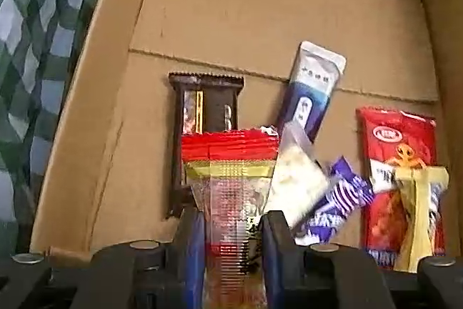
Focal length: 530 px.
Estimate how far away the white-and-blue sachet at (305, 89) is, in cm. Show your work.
Actual size ≈ 3.6 cm
Edges: (288, 84), (331, 98)
Apparent size = √((331 − 288)² + (98 − 84)²) = 45 px
Distance from the camera = focal length × actual size ÷ apparent size = 530 × 3.6 ÷ 45 = 42.4 cm
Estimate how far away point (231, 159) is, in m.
0.16
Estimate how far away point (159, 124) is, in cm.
38.7
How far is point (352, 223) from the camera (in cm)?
36.2
